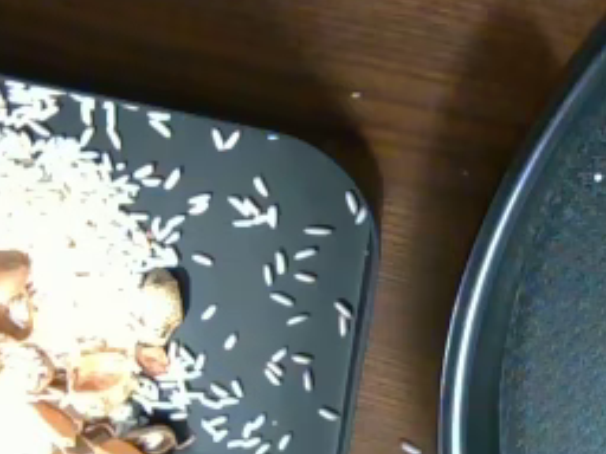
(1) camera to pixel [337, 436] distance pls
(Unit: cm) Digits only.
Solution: 24.4
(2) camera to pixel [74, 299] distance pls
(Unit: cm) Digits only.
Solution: 24.7
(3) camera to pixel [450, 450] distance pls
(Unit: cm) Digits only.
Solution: 21.1
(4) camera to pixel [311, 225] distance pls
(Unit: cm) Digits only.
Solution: 22.3
